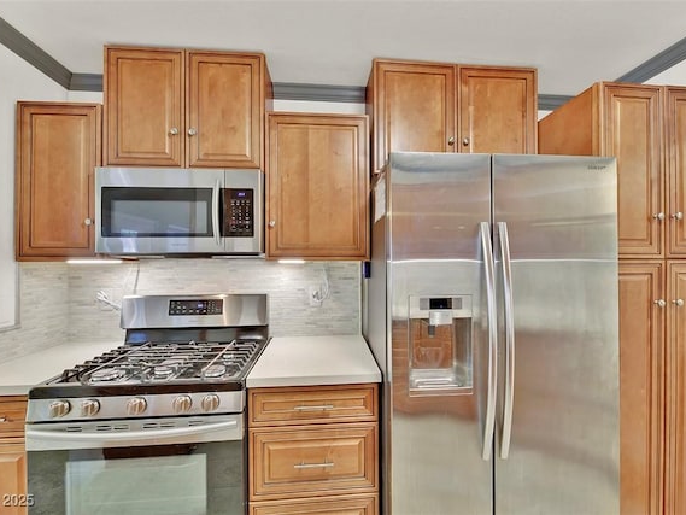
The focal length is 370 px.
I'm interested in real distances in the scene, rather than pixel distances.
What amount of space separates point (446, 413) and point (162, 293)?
1.69m

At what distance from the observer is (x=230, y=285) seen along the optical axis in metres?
2.22

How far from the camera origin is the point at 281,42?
1852 millimetres

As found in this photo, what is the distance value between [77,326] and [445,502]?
7.04 ft

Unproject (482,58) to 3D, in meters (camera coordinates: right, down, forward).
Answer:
(0.75, -1.06, 1.96)

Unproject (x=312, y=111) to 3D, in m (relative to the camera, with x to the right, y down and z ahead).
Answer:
(-0.18, -0.89, 2.27)

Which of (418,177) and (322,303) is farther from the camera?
(322,303)

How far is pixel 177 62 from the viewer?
1.88 metres

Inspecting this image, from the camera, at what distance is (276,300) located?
2.26 meters

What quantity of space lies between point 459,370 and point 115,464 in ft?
4.58

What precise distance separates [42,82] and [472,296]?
7.85ft

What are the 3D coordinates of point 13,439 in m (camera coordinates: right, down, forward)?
(-1.28, 0.71, 1.47)

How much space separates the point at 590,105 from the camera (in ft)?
5.37

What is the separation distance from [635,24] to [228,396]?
2.44 meters

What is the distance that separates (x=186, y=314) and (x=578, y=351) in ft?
6.43

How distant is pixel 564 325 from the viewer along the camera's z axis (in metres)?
1.46

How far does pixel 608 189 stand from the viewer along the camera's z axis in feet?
4.84

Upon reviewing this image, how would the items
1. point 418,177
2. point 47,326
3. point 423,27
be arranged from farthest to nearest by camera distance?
point 47,326 > point 423,27 > point 418,177

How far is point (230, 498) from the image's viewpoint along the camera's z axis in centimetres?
149

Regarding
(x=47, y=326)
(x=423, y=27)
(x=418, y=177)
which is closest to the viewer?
(x=418, y=177)

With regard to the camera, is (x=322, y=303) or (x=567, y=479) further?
(x=322, y=303)

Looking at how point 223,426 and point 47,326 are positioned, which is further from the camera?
point 47,326

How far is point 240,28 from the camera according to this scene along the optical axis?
1.75 m
